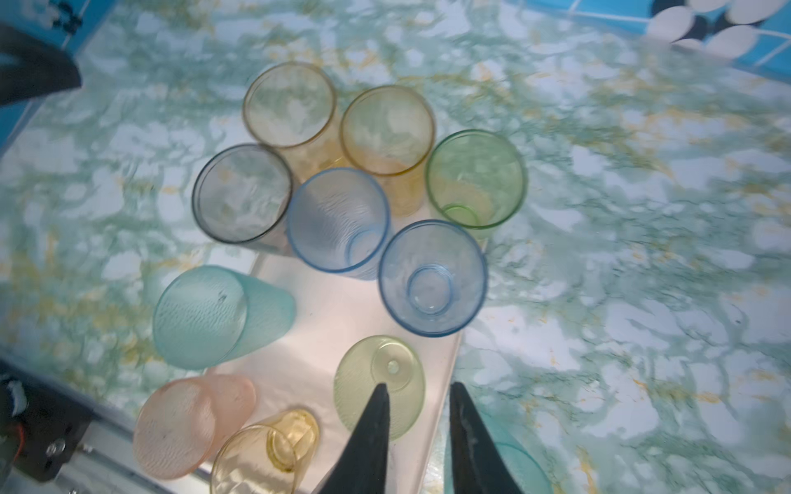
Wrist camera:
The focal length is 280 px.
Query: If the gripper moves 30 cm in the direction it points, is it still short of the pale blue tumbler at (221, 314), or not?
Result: No
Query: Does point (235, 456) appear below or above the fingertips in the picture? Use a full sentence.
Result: Point (235, 456) appears below the fingertips in the picture.
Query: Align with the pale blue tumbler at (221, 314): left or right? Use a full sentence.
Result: Relative to the gripper, the pale blue tumbler at (221, 314) is on the left.
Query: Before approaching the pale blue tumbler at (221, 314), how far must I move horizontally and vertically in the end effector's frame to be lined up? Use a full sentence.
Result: It's 16.0 cm to the left and 6.6 cm down in the gripper's frame.
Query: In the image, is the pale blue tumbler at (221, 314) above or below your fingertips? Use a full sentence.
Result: The pale blue tumbler at (221, 314) appears above the fingertips in the image.
